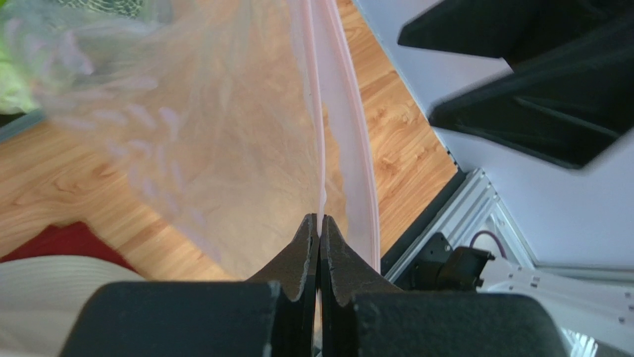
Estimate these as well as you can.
> Camera-to-point at (124, 96) range?
(a) 23.2 inches
(b) 15.7 inches
(b) 15.7 inches
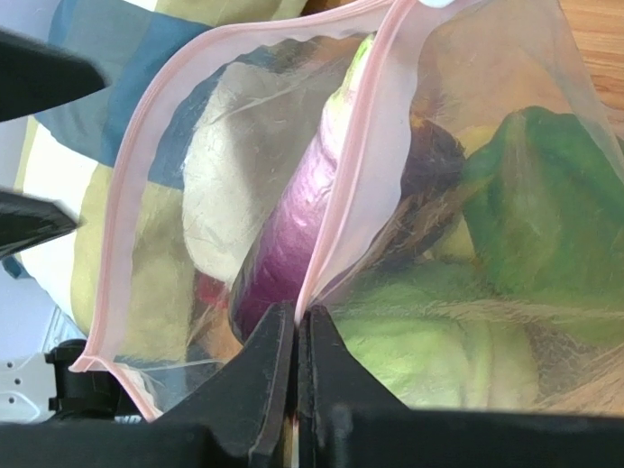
> Camera-to-point at (38, 320) range?
(a) 76.7 inches
(b) 35.4 inches
(b) 35.4 inches
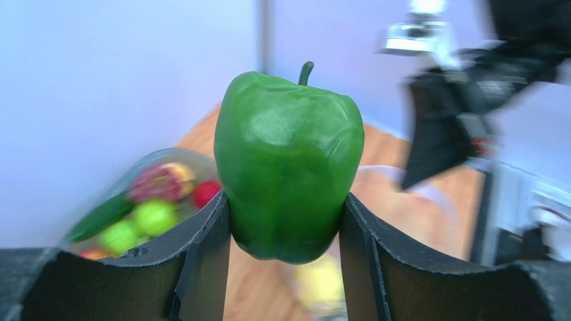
> Camera-to-point at (469, 138) range?
(a) 11.3 inches
(b) 7.6 inches
(a) 11.3 inches
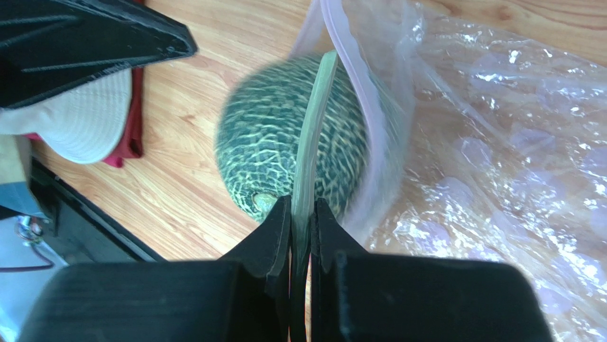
> Camera-to-point at (38, 211) range?
(a) 42.3 inches
(b) 9.3 inches
(c) 19.8 inches
(c) 19.8 inches
